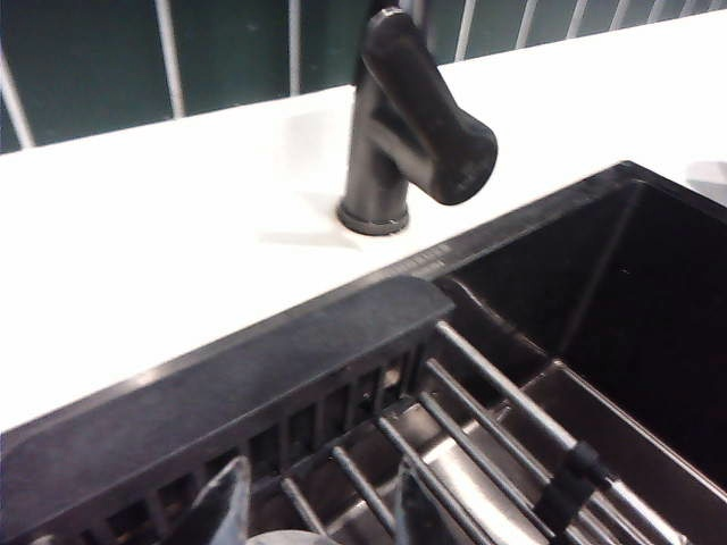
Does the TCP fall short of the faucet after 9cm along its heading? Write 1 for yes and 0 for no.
1
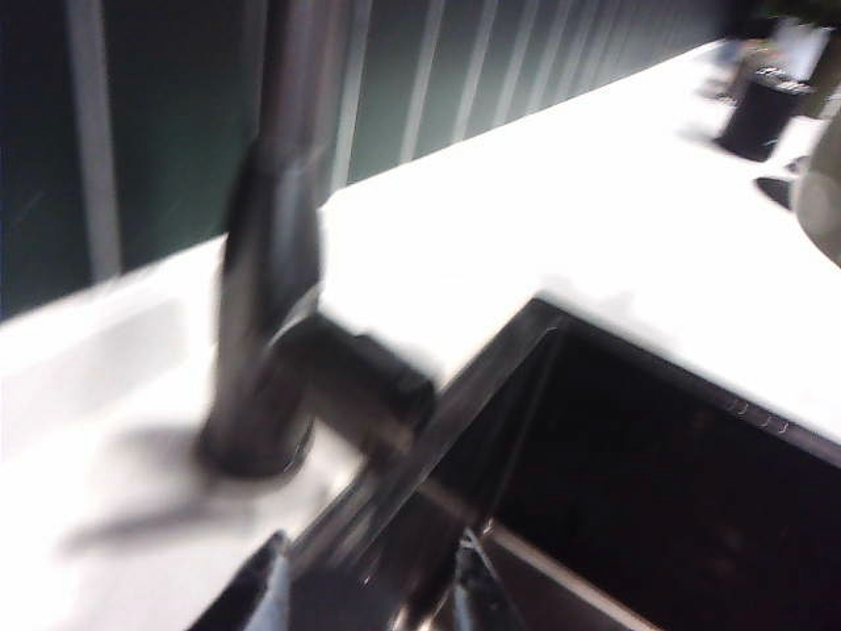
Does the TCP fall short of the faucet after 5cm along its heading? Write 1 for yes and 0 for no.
1
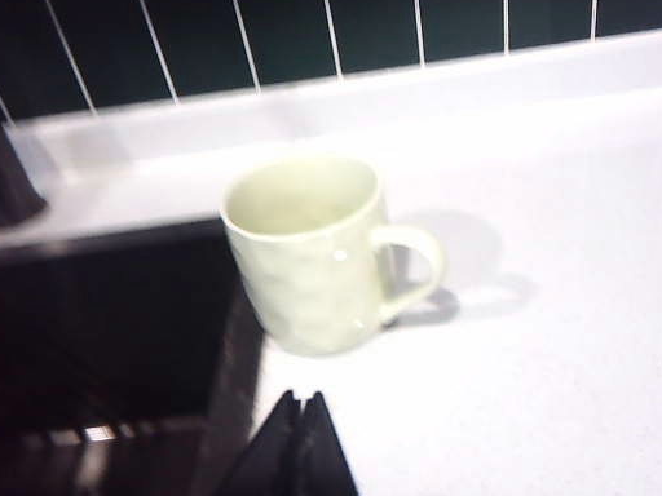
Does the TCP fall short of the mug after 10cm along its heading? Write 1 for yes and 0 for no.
1
